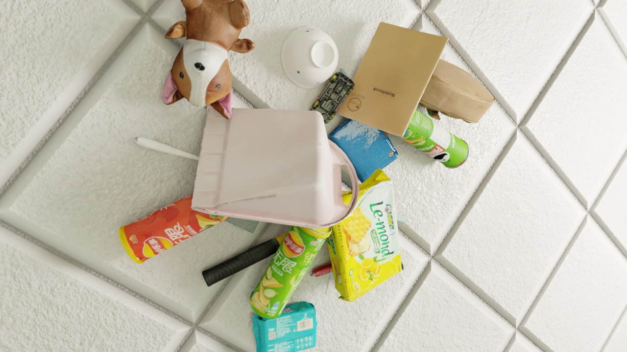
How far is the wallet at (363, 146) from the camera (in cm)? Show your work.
Opposite edges: (347, 119), (382, 168)
Physical span ≈ 12.6 cm
Span in the image = sqrt((382 - 347)^2 + (168 - 119)^2) = 60 px
Focal length ≈ 450 px
Depth = focal length * physical span / span in the image = 450 * 12.6 / 60 = 94.5 cm
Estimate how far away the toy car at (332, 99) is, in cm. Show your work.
Opposite edges: (352, 80), (324, 121)
Physical span ≈ 9.8 cm
Span in the image = sqrt((352 - 324)^2 + (121 - 80)^2) = 50 px
Depth = focal length * physical span / span in the image = 450 * 9.8 / 50 = 88.2 cm
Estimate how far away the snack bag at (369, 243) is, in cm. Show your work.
Opposite edges: (380, 169), (349, 301)
Physical span ≈ 27.4 cm
Span in the image = sqrt((380 - 349)^2 + (301 - 169)^2) = 136 px
Depth = focal length * physical span / span in the image = 450 * 27.4 / 136 = 90.7 cm
